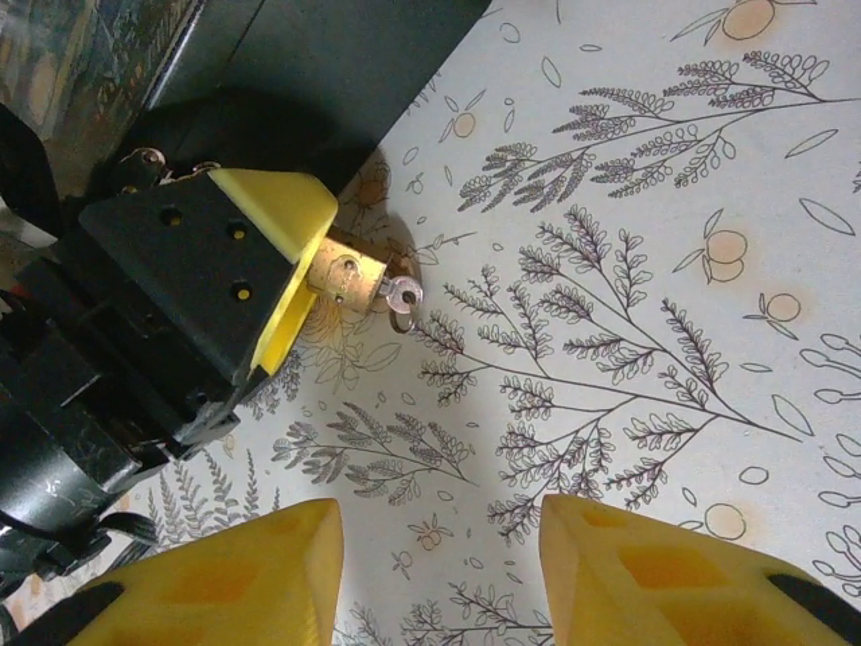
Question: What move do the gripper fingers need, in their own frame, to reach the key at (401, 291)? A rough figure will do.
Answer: The key at (401, 291) is 12 mm to the left, 0 mm up and 111 mm forward.

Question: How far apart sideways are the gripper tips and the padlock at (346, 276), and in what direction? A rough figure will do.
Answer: About 31 mm to the left.

